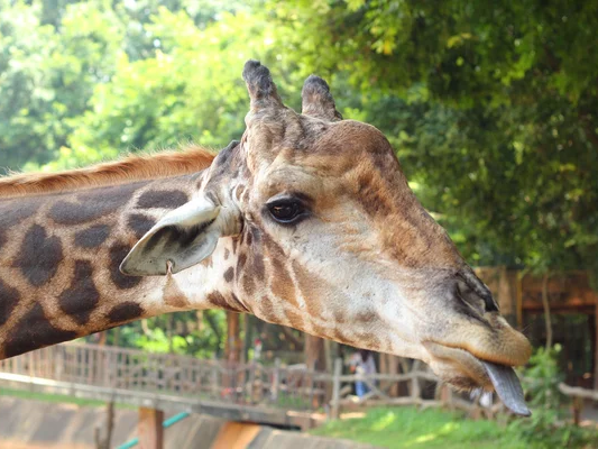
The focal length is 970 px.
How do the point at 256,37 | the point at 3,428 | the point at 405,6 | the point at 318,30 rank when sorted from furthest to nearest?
the point at 3,428 → the point at 256,37 → the point at 318,30 → the point at 405,6

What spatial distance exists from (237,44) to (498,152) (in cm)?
999

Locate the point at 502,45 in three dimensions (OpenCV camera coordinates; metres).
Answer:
(2.10, -1.85, 10.05)

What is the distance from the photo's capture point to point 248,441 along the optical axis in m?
19.2

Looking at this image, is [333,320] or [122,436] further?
[122,436]

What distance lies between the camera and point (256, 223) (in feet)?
10.9

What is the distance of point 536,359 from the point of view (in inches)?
635

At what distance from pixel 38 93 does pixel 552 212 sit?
19.0 m

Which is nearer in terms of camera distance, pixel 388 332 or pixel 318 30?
pixel 388 332

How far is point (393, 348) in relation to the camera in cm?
313

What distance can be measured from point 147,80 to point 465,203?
38.6 ft

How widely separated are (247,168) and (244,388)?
1834cm

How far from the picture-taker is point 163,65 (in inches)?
956

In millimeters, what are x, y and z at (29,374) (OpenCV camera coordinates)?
(-5401, 3004, 19367)

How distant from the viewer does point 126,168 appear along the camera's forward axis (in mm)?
3870

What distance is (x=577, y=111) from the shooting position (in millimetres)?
12894

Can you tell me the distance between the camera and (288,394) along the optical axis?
2166 cm

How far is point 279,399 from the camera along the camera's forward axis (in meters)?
21.3

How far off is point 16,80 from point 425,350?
29.8m

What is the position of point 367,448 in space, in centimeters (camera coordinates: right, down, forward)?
(110, 359, 1555)

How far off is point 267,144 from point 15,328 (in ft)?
4.00

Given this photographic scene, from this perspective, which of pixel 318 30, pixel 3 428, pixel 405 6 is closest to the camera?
pixel 405 6

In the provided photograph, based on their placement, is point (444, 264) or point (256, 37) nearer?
point (444, 264)
